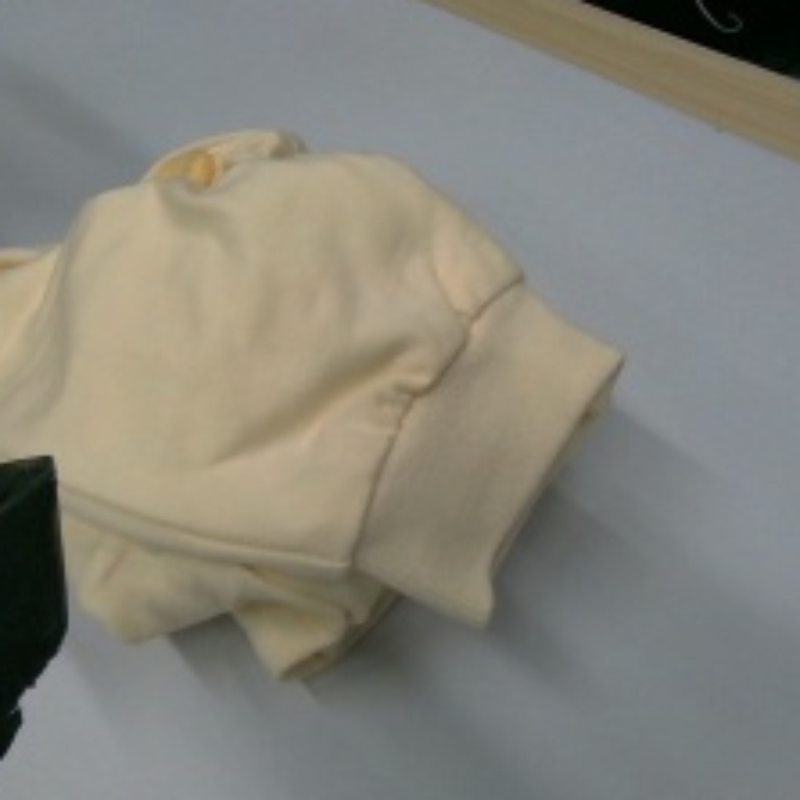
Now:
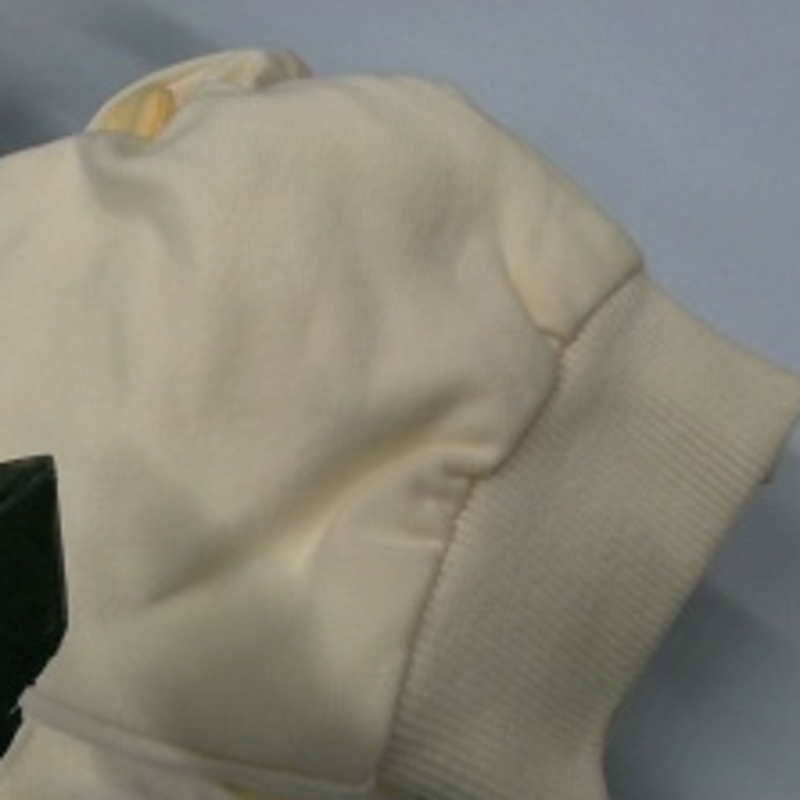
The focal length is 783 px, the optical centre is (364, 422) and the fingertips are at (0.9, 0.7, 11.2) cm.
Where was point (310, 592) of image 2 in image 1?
[313, 455]
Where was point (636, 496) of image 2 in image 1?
[514, 413]
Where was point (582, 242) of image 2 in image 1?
[485, 261]
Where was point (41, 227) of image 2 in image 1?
[134, 236]
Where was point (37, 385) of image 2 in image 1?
[138, 332]
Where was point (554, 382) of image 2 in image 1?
[464, 341]
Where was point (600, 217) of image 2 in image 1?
[497, 247]
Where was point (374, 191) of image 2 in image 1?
[357, 223]
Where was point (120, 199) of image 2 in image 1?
[192, 220]
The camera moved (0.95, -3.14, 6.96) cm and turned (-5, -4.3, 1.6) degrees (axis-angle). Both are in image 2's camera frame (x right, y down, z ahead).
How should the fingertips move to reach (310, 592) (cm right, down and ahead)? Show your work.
Same point in image 1: (313, 455)
Lens distortion: small
Corrected for the turn = (313, 455) rotated by (5, 4.3, -1.6) degrees = (372, 387)
Parallax in y = 387 - 592 = -205 px
Pixels from centre = 387 - 422 = -35 px
Depth = (focal length * move down - pixels from centre * move ahead) / parallax = (783 * (-3.14) - (-35) * 6.96) / (-205) = (-2458.62 - (-243.6)) / (-205) = -2215.02 / (-205) = 10.8 cm
Right of the camera = (x - centre x) * depth / focal length = (310 - 364) * 10.8 / 783 = -0.7 cm
Down from the camera = (y - centre y) * depth / focal length = (592 - 422) * 10.8 / 783 = 2.3 cm
From the fingertips = (right, down, depth) - fingertips = (-0.7, 2.3, 10.8) - (0.9, 0.7, 11.2) = (-1.6, 1.6, -0.4) cm
Between the fingers? maybe
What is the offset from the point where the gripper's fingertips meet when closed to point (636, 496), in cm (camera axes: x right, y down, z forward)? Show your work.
Same point in image 1: (514, 413)
Lens distortion: small
Corrected for the turn = (514, 413) rotated by (5, 4.3, -1.6) degrees = (576, 339)
Parallax in y = 339 - 496 = -157 px
Pixels from centre = 339 - 422 = -83 px
Depth = (focal length * move down - pixels from centre * move ahead) / parallax = (783 * (-3.14) - (-83) * 6.96) / (-157) = (-2458.62 - (-577.68)) / (-157) = -1880.94 / (-157) = 12.0 cm
Right of the camera = (x - centre x) * depth / focal length = (636 - 364) * 12.0 / 783 = 4.2 cm
Down from the camera = (y - centre y) * depth / focal length = (496 - 422) * 12.0 / 783 = 1.1 cm
From the fingertips = (right, down, depth) - fingertips = (4.2, 1.1, 12.0) - (0.9, 0.7, 11.2) = (3.3, 0.4, 0.8) cm
Between the fingers? maybe
